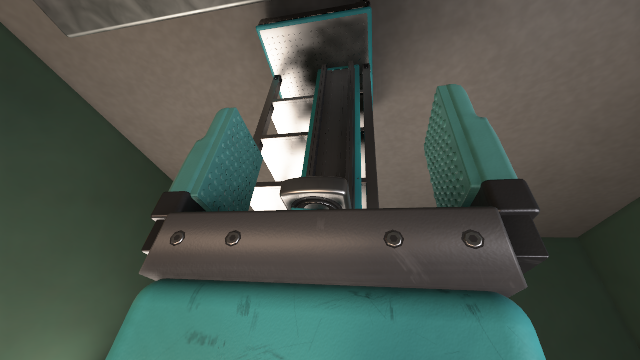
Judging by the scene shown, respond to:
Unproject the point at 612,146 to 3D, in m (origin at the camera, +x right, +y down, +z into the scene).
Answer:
(2.106, -0.241, 1.803)

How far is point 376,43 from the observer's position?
1364 mm

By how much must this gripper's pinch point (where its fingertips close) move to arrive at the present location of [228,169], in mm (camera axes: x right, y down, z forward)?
(-48, 22, -16)

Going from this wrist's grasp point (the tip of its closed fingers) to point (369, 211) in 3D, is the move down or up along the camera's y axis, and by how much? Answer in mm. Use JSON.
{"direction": "down", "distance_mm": 35}

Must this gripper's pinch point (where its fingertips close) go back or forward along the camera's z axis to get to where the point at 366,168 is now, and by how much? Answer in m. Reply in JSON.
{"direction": "forward", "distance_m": 0.773}

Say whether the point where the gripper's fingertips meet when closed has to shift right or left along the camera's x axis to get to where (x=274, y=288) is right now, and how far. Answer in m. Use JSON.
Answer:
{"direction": "left", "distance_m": 0.018}

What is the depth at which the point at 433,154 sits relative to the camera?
0.12 metres

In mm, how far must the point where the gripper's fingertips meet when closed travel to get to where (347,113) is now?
956

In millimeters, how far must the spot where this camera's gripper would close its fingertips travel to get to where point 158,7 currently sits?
614

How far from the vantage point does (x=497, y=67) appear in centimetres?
141.5

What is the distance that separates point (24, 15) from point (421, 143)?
256.8cm

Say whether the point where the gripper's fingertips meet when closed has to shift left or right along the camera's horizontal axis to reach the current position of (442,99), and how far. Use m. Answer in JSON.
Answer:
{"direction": "right", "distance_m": 0.041}

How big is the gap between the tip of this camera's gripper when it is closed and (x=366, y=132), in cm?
91.4

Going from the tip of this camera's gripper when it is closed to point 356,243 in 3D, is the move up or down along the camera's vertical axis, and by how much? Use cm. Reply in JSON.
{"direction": "down", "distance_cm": 4.3}

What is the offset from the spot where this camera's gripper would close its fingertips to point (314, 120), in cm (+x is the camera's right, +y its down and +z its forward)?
(-3.1, -22.4, 92.8)

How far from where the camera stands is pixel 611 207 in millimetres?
2401

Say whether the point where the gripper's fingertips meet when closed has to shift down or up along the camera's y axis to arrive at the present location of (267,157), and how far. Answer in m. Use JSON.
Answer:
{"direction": "up", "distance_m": 0.081}

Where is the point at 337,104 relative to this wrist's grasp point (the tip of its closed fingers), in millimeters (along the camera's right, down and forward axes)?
(73, -319, 1019)

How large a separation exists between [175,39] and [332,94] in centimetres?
100.1

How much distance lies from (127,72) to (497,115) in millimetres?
2458
